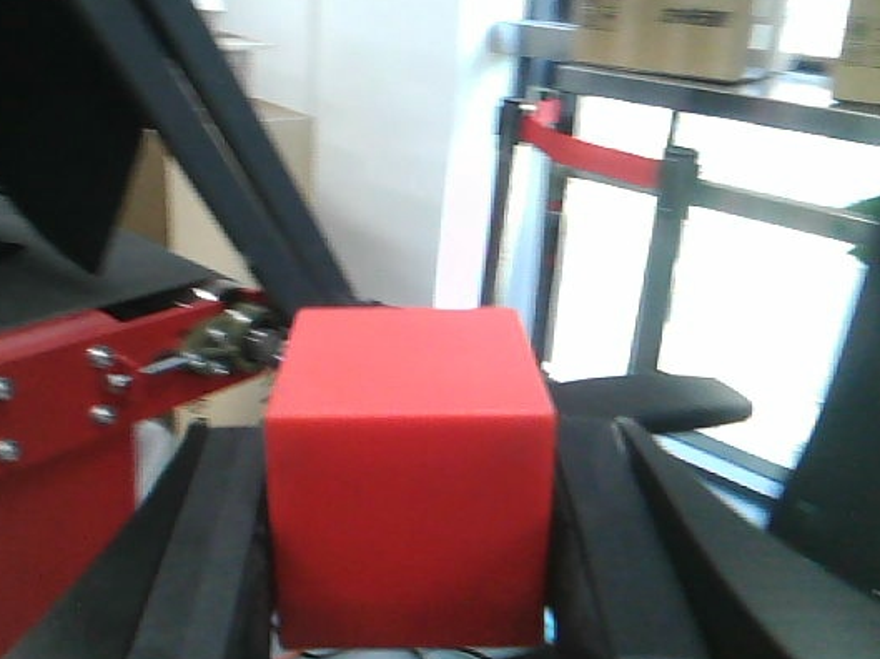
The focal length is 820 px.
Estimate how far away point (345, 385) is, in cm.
9.6
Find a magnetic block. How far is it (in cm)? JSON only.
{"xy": [408, 473], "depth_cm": 9.1}
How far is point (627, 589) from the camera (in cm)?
9.4
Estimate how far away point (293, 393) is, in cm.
9.4
